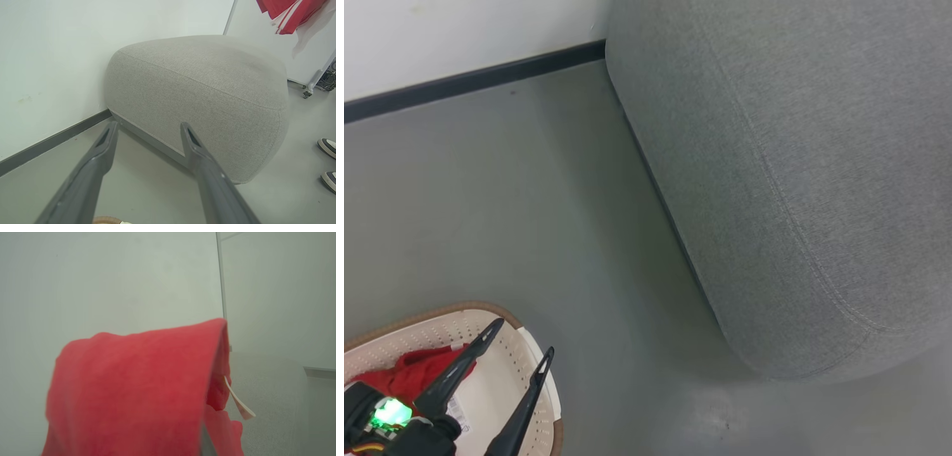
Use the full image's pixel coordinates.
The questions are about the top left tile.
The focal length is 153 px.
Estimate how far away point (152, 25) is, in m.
0.659
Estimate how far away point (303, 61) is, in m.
1.324
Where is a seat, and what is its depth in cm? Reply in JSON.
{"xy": [198, 79], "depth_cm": 37.6}
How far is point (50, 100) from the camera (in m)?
0.467
